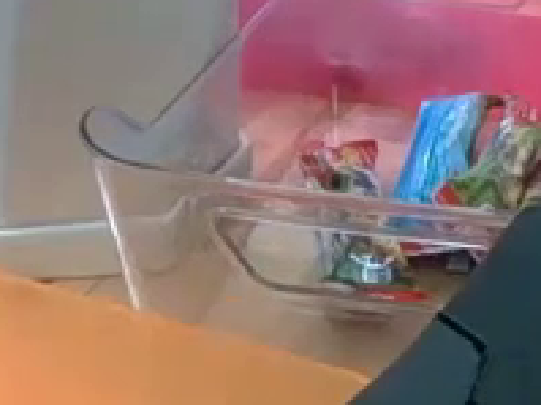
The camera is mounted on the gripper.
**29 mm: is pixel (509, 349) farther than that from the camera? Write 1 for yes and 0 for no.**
1

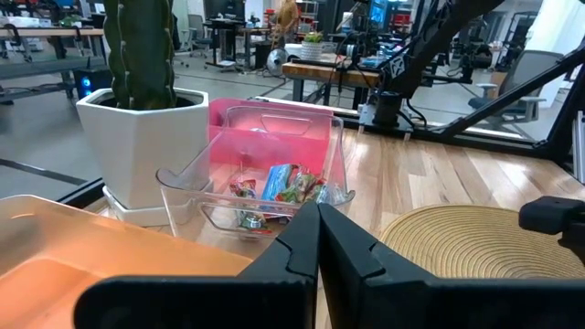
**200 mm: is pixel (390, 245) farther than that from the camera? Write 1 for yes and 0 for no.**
1

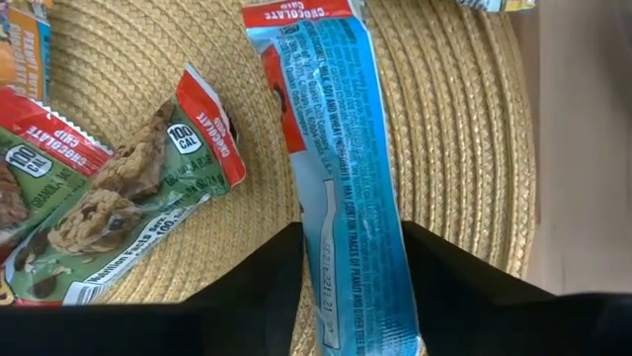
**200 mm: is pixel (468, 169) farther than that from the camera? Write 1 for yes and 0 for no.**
0

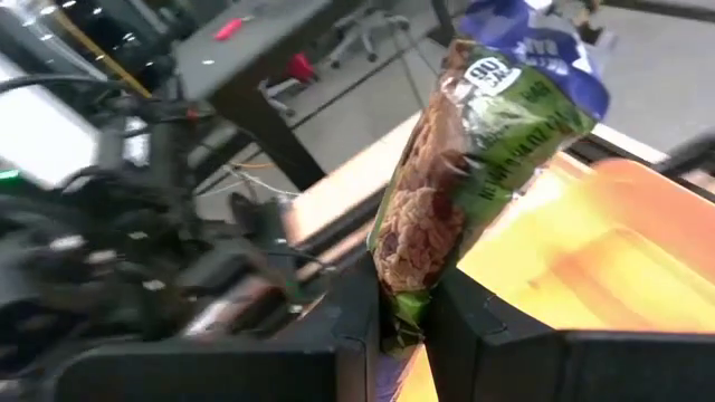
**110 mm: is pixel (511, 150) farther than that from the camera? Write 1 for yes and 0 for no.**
0

